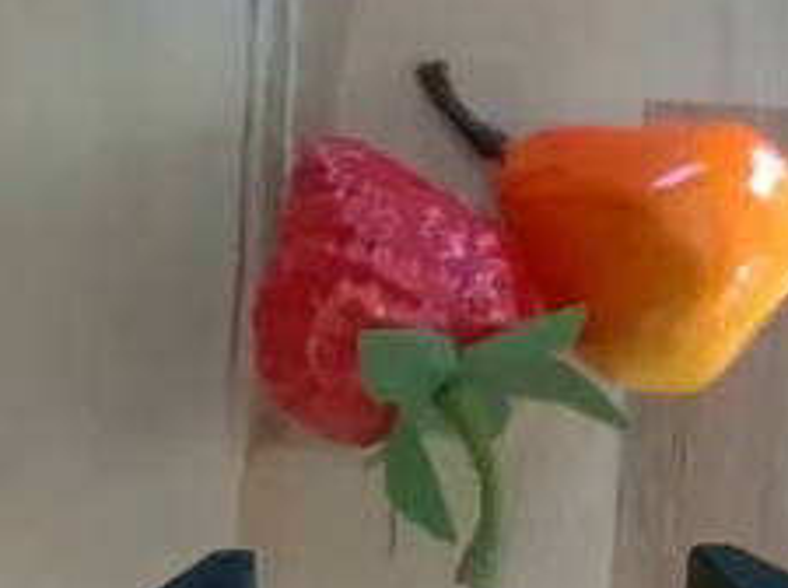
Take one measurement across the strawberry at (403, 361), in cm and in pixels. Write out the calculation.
Physical size ≈ 2.7 cm
Endpoints: (331, 439), (509, 250)
Size in the image = √((509 - 331)² + (439 - 250)²) = 260 px
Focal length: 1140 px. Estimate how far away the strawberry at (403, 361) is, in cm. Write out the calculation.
Distance from the camera = focal length · physical size / size in the image = 1140 · 2.7 / 260 = 11.8 cm
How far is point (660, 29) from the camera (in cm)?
14.1
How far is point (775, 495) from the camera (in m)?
0.152
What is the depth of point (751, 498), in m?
0.152
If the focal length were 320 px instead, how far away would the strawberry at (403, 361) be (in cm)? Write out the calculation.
Distance from the camera = focal length · physical size / size in the image = 320 · 2.7 / 260 = 3.3 cm
